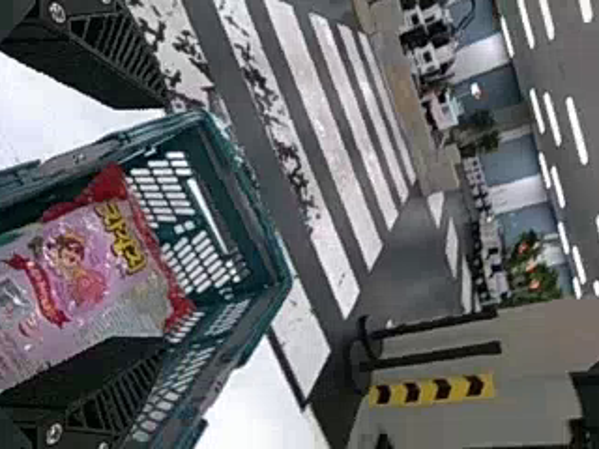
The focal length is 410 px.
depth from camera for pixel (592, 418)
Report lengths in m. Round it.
1.4 m
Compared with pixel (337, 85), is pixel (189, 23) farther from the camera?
no
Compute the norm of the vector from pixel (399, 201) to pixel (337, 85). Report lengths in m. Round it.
1.6 m
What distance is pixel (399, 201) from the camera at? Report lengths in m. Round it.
4.8 m
